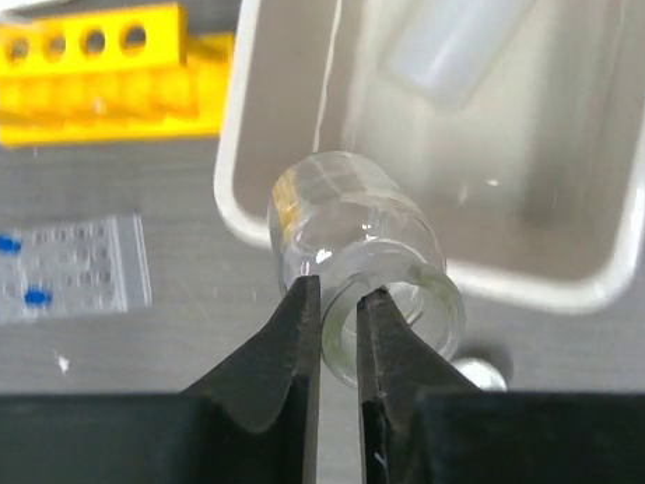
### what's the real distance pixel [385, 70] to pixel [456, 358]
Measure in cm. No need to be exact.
22 centimeters.

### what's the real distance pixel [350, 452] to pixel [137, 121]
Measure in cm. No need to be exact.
47 centimeters.

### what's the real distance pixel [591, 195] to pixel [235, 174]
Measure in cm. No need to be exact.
22 centimeters.

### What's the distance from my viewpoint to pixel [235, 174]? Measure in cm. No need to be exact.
33 centimeters.

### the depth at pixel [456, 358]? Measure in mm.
438 millimeters.

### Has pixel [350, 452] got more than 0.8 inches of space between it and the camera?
Yes.

